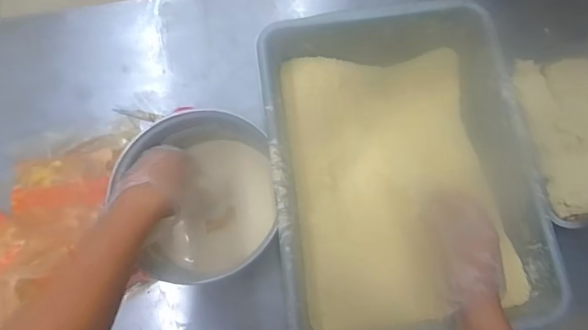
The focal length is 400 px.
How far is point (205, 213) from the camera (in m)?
0.516
